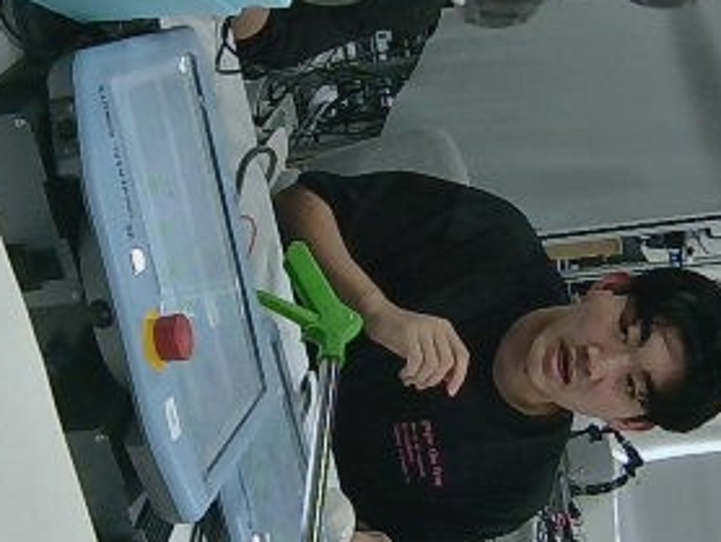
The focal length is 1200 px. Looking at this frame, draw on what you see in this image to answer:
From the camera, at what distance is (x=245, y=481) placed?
1.02 meters

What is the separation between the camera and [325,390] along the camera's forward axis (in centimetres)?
115.3

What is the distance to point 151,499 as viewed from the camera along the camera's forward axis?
2.487 ft

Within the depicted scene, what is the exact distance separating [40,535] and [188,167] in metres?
0.30

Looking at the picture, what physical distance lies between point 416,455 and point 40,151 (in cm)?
114.0

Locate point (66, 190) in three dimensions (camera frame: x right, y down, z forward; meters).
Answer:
(-0.172, -0.047, 0.703)

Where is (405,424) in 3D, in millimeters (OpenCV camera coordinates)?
(66, 220, 1731)

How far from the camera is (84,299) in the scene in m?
0.72

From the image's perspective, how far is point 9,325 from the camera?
594mm

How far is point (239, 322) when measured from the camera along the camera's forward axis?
890 mm

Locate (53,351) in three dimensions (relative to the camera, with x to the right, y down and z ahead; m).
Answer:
(-0.189, 0.049, 0.742)

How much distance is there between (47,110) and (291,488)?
55.6 cm

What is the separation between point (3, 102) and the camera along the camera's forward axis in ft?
2.31

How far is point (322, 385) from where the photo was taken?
1.16 meters

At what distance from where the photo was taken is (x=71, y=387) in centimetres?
74.3
